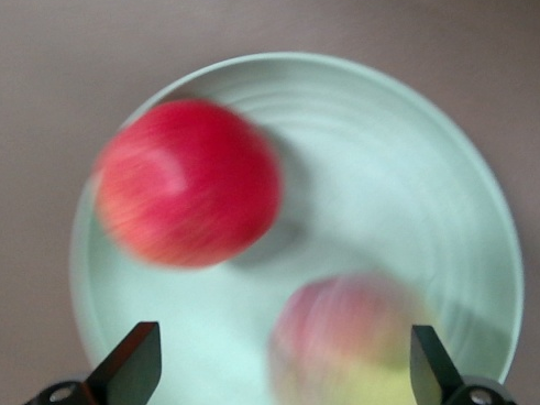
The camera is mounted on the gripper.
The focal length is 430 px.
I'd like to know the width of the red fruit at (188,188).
Roughly 7.8 cm
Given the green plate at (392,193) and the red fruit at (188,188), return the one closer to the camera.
The red fruit
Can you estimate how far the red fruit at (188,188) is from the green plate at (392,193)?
Roughly 10.5 cm
